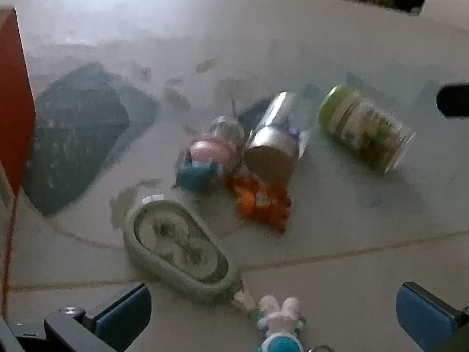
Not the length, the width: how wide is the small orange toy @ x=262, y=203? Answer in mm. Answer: Approx. 27 millimetres
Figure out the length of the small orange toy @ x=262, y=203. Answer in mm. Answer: Approx. 44 millimetres
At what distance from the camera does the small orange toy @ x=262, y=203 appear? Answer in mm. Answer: Approx. 263 millimetres
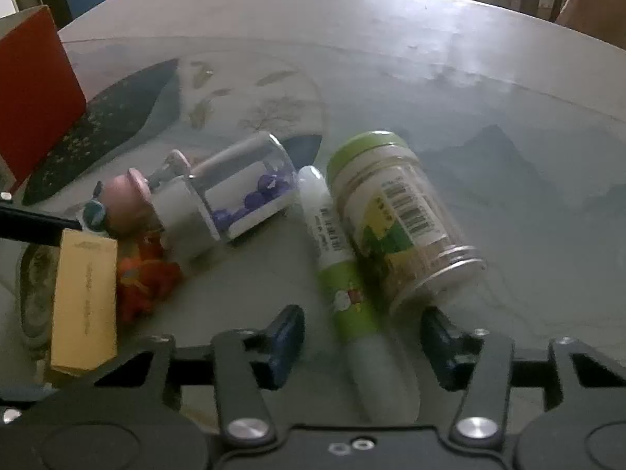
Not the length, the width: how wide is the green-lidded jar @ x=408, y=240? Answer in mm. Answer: Approx. 41 millimetres
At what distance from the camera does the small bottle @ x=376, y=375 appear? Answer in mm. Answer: Approx. 144 millimetres
